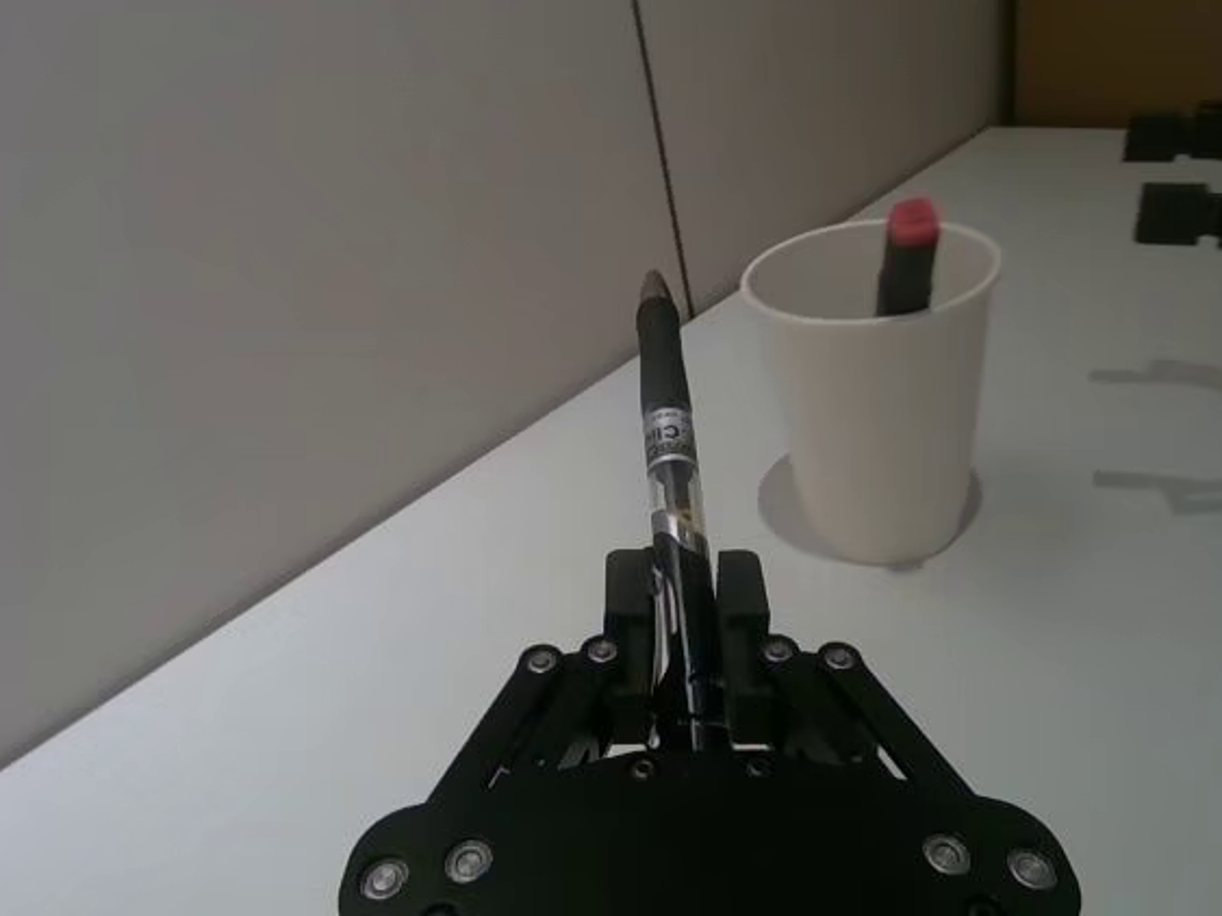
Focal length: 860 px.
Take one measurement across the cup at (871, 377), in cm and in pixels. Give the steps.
Actual size ≈ 13.4 cm
Edges: (871, 220), (871, 563)
Size in pixels = 563 - 220 = 343 px
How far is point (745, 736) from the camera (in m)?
0.152
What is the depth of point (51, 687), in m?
0.332
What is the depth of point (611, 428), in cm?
46.3
